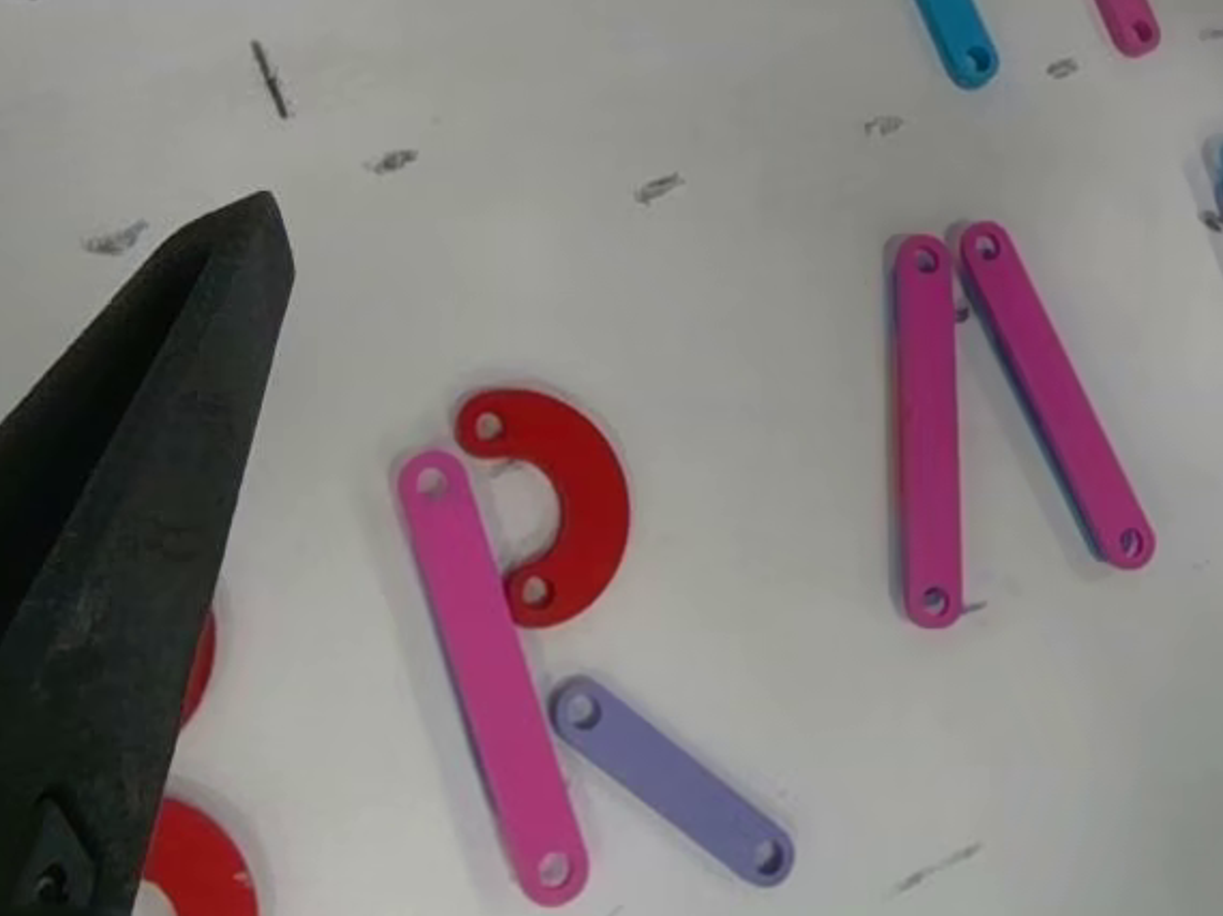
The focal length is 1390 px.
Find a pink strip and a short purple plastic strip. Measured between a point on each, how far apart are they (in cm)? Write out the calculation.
Pink strip: at (496, 693), depth ~ 38.7 cm
Short purple plastic strip: at (610, 736), depth ~ 40.1 cm
Offset in the image plane ~ 3.5 cm
Depth offset = 40.1 - 38.7 = 1.4 cm
Total distance = sqrt(offset in the image plane**2 + depth offset**2) = sqrt(3.5**2 + 1.4**2) = 3.8 cm
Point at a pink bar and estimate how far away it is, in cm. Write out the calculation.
Location: (925, 301)
Opposite edges: (921, 236), (932, 627)
Apparent span = sqrt((932 - 921)**2 + (627 - 236)**2) = 391 px
Physical span ~ 13.0 cm
Depth = focal length * physical span / apparent span = 1390 * 13.0 / 391 = 46.2 cm
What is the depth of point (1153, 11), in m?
0.544
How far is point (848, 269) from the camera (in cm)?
47.1
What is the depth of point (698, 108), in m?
0.466
